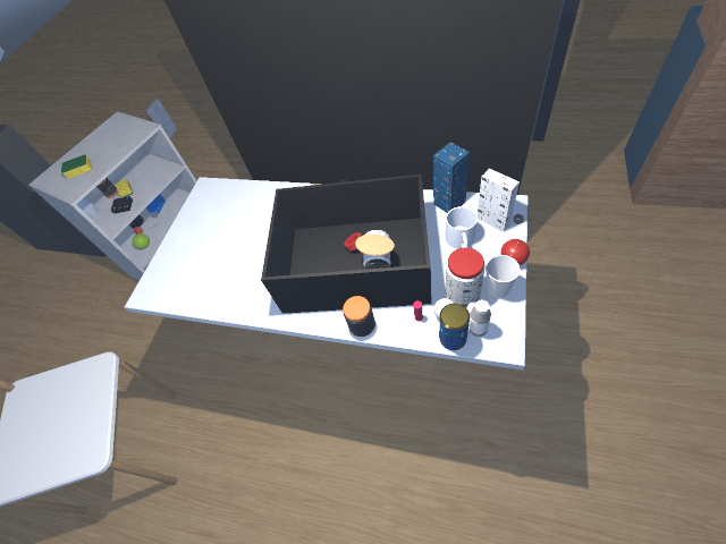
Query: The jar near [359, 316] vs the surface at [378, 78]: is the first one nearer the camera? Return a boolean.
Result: true
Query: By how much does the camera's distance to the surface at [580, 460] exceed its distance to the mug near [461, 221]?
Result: 38.0 cm
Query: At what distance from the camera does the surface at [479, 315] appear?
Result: 95.3 cm
